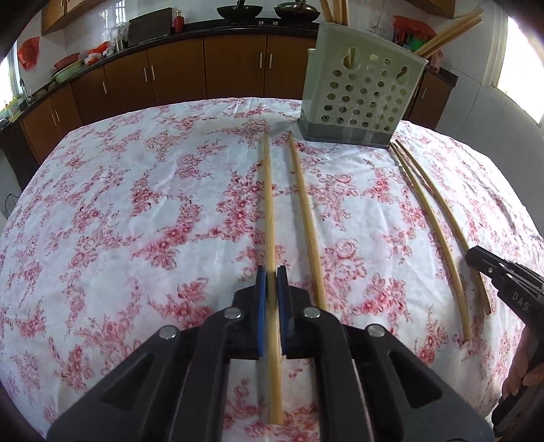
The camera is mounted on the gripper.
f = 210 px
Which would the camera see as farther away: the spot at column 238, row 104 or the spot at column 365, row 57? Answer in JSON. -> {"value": "spot at column 238, row 104"}
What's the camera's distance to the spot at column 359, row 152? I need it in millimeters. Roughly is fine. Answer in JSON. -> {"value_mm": 229}
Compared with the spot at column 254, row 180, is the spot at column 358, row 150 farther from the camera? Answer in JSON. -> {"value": true}
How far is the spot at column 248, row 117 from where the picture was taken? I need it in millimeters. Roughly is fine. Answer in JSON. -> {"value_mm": 259}
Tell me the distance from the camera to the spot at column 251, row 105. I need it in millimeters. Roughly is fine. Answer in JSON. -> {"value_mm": 285}
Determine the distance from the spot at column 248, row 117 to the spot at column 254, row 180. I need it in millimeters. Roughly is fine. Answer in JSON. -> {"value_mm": 132}
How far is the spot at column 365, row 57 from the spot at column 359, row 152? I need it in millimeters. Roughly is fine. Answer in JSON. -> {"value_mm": 117}
